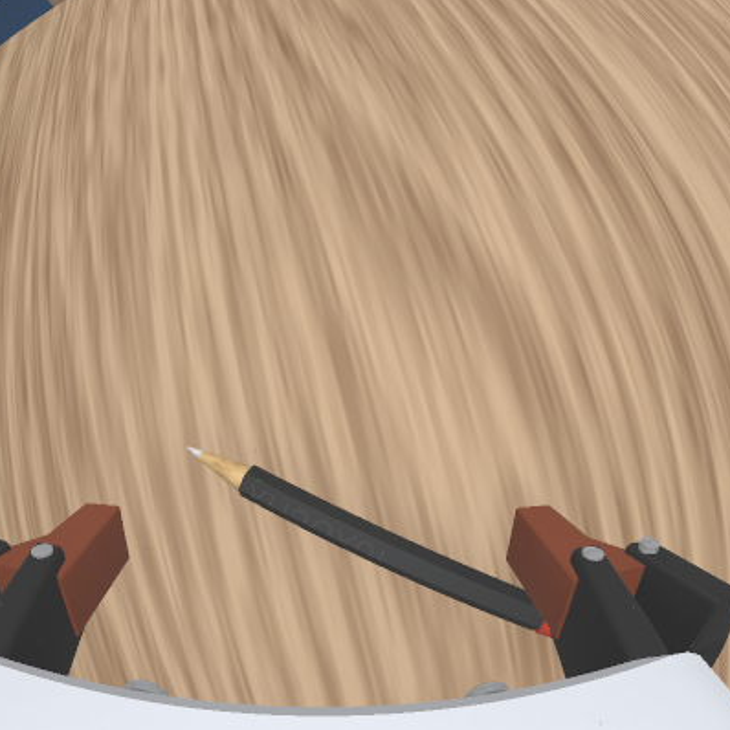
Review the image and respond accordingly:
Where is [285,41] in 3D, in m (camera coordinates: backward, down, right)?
(-0.170, -0.149, -0.032)

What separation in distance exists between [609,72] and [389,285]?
0.467ft

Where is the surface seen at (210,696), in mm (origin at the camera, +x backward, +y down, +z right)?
(-118, 111, -49)

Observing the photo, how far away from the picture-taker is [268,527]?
129 mm

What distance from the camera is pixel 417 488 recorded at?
0.127m

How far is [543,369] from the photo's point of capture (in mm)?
130

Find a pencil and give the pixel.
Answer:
[378,543]

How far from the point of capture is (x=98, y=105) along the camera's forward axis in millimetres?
179

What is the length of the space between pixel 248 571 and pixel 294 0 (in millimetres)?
253

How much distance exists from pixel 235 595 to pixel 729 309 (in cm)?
19.3

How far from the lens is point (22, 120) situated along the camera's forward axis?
0.189 metres

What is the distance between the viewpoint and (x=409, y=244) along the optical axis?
0.142 metres

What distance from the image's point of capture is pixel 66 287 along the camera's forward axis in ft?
0.513

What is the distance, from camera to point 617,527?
0.385 ft

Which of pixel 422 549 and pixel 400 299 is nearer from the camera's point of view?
pixel 422 549
